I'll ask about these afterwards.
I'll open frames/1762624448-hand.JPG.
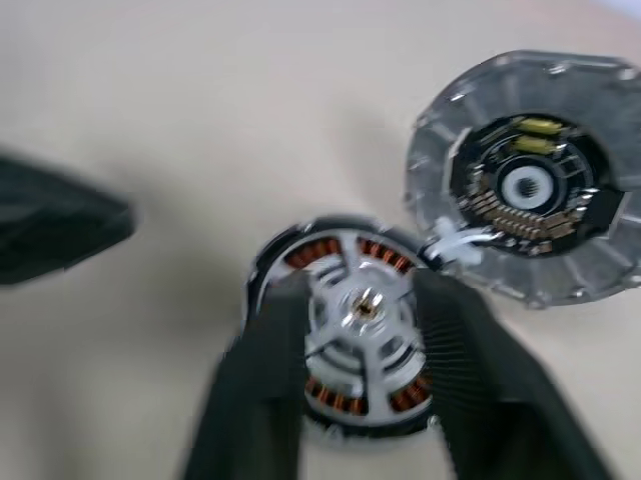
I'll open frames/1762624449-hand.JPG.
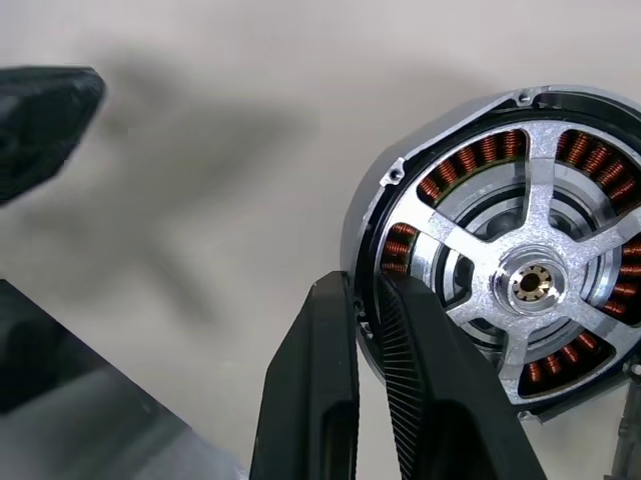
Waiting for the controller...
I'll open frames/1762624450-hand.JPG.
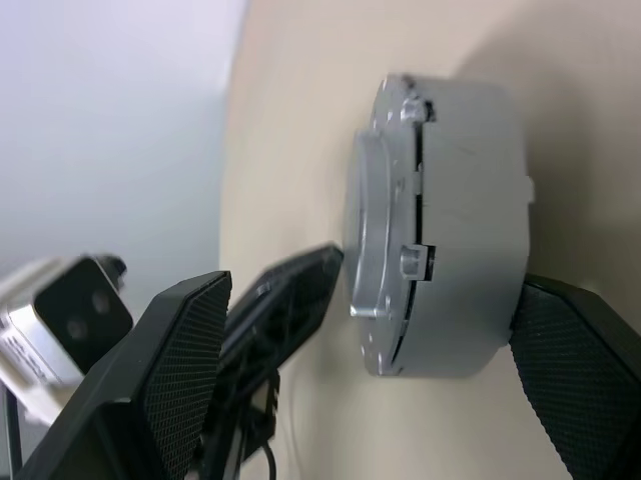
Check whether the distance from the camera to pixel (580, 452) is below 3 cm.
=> No.
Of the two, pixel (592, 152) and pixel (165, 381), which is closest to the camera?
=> pixel (165, 381)
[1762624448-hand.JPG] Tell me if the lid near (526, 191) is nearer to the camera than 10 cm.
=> No.
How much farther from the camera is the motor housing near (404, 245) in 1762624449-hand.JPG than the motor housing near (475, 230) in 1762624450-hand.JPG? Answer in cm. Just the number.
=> 2.0
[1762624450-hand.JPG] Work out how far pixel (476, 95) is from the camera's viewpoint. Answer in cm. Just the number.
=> 8.7
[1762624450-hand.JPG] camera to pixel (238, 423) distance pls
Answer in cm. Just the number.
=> 16.0
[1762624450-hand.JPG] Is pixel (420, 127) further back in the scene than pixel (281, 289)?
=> No.
